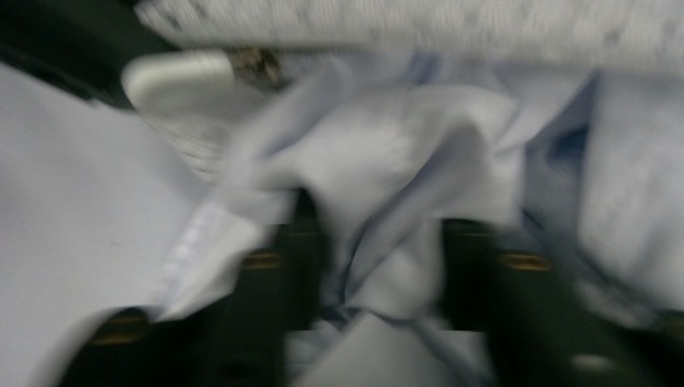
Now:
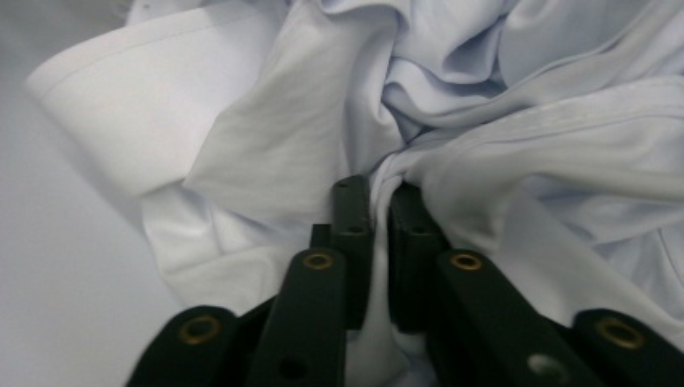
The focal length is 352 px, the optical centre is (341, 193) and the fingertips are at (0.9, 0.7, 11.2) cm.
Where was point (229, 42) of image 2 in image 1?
[246, 222]
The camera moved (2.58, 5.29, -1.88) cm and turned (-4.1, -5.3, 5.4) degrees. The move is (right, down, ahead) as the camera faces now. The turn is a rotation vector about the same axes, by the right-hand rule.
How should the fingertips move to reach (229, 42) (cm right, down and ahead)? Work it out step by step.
Match in image 1: (246, 222)
Lens distortion: small
Without the rotation = (246, 222) rotated by (4.1, 5.3, -5.4) degrees = (282, 204)
Shift in y = 204 − 42 = 162 px
Pixels from centre = 204 − 193 = 11 px
Depth = (focal length × move down − pixels from centre × move ahead) ÷ shift = (352 × 5.29 − 11 × (-1.88)) ÷ 162 = (1862.08 − (-20.68)) ÷ 162 = 1882.76 ÷ 162 = 11.6 cm
Right of the camera = (x − centre x) × depth ÷ focal length = (229 − 341) × 11.6 ÷ 352 = -3.7 cm
Down from the camera = (y − centre y) × depth ÷ focal length = (42 − 193) × 11.6 ÷ 352 = -5.0 cm
From the fingertips = (right, down, depth) − fingertips = (-3.7, -5.0, 11.6) − (0.9, 0.7, 11.2) = (-4.6, -5.7, 0.4) cm
Between the fingers? no
